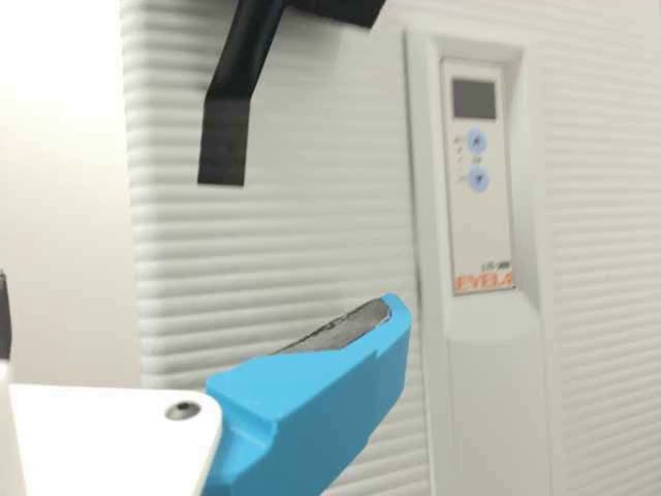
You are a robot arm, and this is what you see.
Estimate the camera's range to the spot at pixel (149, 234). Use cm. Tell me briefly.
Somewhere near 13cm.

Report the depth value at the spot at pixel (334, 213). Use cm. Tell me briefly.
It's 15cm away.

Find which of the spot at pixel (175, 244) and the spot at pixel (392, 63) lies farther from the camera. Tell me briefly.
Probably the spot at pixel (392, 63).

How far is the spot at pixel (310, 172) from me, looking through this camera? Use cm. Tell me briefly.
Depth: 15cm.

